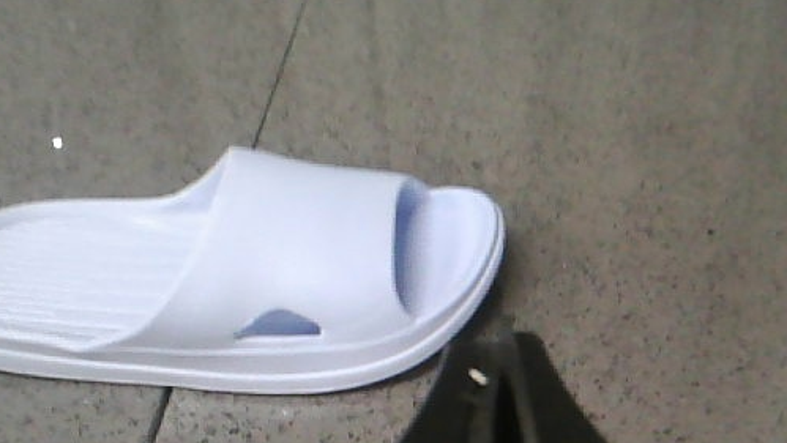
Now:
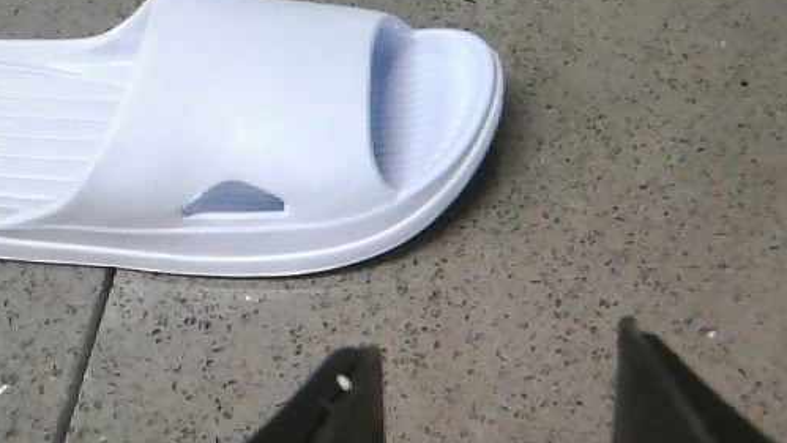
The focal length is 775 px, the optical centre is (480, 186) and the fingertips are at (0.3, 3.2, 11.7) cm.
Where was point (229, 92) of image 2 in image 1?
[281, 238]
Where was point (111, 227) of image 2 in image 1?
[174, 350]
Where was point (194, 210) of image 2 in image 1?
[245, 334]
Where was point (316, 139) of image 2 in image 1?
[349, 275]
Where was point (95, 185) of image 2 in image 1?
[165, 314]
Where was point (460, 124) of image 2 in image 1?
[468, 264]
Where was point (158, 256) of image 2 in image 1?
[210, 375]
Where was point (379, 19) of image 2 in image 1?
[403, 180]
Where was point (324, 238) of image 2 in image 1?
[351, 359]
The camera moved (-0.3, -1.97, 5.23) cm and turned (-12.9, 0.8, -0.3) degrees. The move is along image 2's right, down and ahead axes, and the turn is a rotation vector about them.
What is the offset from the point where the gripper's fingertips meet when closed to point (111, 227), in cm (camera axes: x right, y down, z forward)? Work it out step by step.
Same point in image 1: (174, 350)
Lens distortion: small
With the camera's turn undone = (174, 350) rotated by (12.9, -0.8, 0.3) degrees = (168, 172)
Parallax in x = 168 − 111 = 57 px
Pixels from centre = 168 − 480 = -312 px
Depth = (focal length × move right − pixels from centre × move ahead) / parallax = (775 × (-0.3) − (-312) × 5.23) / 57 = (-232.5 − (-1631.76)) / 57 = 1399.26 / 57 = 24.5 cm
Right of the camera = (x − centre x) × depth / focal length = (111 − 480) × 24.5 / 775 = -11.7 cm
Down from the camera = (y − centre y) × depth / focal length = (227 − 186) × 24.5 / 775 = 1.3 cm
Offset = (right, down, depth) − fingertips = (-11.7, 1.3, 24.5) − (0.3, 3.2, 11.7) = (-12.0, -1.9, 12.8) cm
If I closed now, would that point be between the fingertips? no
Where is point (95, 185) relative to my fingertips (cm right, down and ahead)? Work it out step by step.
Same point in image 1: (165, 314)
Lens distortion: small
With the camera's turn undone = (165, 314) rotated by (12.9, -0.8, 0.3) degrees = (156, 137)
Parallax in x = 156 − 95 = 61 px
Pixels from centre = 156 − 480 = -324 px
Depth = (focal length × move right − pixels from centre × move ahead) / parallax = (775 × (-0.3) − (-324) × 5.23) / 61 = (-232.5 − (-1694.52)) / 61 = 1462.02 / 61 = 24.0 cm
Right of the camera = (x − centre x) × depth / focal length = (95 − 480) × 24.0 / 775 = -11.9 cm
Down from the camera = (y − centre y) × depth / focal length = (185 − 186) × 24.0 / 775 = 0.0 cm
Offset = (right, down, depth) − fingertips = (-11.9, 0.0, 24.0) − (0.3, 3.2, 11.7) = (-12.2, -3.2, 12.3) cm
If I closed now, would that point be between the fingertips? no
